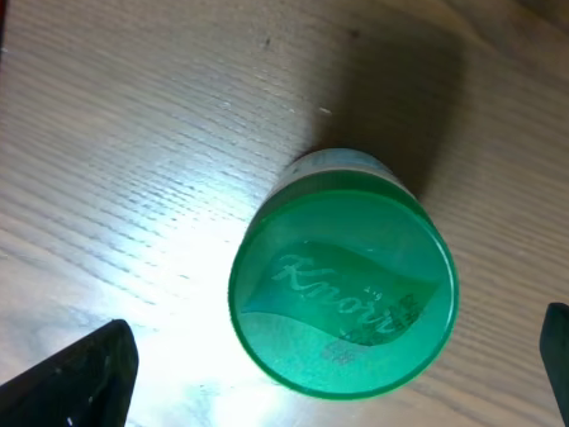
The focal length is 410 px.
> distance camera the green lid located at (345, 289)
11.3 centimeters
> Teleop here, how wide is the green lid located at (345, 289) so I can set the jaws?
6.3 centimeters
